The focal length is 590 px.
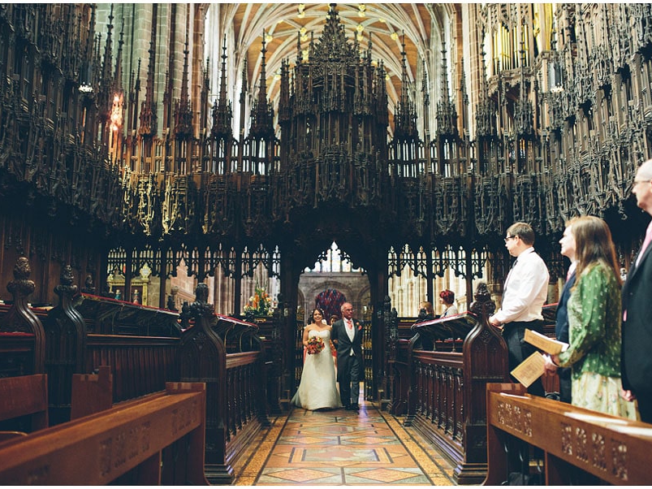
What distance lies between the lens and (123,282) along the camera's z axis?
13.4 meters

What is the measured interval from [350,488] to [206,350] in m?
1.31

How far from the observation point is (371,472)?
13.1 ft

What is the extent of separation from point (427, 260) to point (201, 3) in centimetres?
1044

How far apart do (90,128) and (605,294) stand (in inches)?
334

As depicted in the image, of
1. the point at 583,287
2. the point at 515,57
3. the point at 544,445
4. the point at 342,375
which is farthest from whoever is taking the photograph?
the point at 515,57

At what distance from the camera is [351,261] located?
1068 centimetres

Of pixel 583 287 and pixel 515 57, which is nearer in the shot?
pixel 583 287

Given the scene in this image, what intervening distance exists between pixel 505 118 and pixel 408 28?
1611cm

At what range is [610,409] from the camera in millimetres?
2533

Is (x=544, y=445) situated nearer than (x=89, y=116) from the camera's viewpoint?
Yes

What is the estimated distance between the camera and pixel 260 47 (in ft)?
93.1

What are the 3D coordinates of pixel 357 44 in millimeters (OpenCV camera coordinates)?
(558, -3532, 10481)

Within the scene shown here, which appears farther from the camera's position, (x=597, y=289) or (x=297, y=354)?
(x=297, y=354)

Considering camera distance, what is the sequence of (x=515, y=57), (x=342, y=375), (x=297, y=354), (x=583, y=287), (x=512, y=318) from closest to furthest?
(x=583, y=287) < (x=512, y=318) < (x=342, y=375) < (x=297, y=354) < (x=515, y=57)

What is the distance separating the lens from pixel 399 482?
367cm

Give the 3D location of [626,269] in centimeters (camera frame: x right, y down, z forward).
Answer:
(425, 35, 842)

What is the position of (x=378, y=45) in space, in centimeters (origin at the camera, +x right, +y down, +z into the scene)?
(263, -990, 2963)

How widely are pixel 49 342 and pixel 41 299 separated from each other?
526 cm

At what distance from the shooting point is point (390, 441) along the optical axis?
212 inches

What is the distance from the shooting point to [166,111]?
1113 centimetres

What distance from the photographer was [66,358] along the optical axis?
145 inches

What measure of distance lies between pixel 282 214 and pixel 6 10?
471 cm
